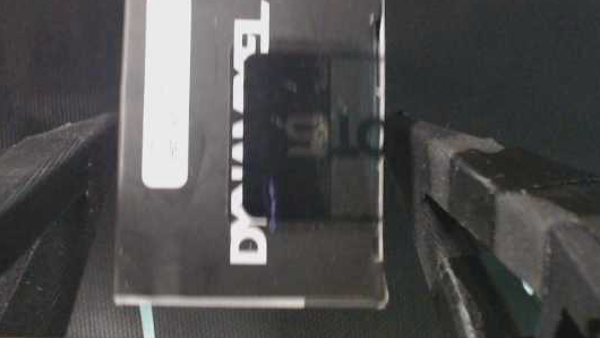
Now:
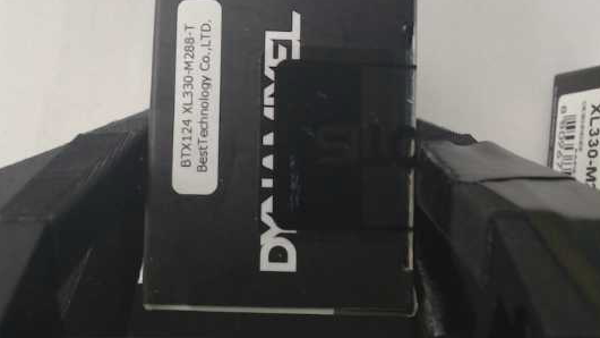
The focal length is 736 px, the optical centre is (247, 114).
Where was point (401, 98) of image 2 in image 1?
moved
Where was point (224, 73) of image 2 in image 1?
moved
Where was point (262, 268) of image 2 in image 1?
moved
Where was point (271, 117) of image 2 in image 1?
moved
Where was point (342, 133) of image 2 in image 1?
moved
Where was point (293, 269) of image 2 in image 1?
moved
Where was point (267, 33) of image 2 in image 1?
moved
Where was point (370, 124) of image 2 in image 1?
moved
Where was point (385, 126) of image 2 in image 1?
moved
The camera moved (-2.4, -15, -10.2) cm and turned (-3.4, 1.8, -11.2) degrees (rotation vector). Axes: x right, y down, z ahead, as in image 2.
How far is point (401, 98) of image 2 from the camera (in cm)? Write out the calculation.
Same point in image 1: it moved, so can't triangulate
Depth by eye ≈ 13.0 cm
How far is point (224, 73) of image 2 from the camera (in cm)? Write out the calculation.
Same point in image 1: it moved, so can't triangulate
Depth by eye ≈ 13.2 cm
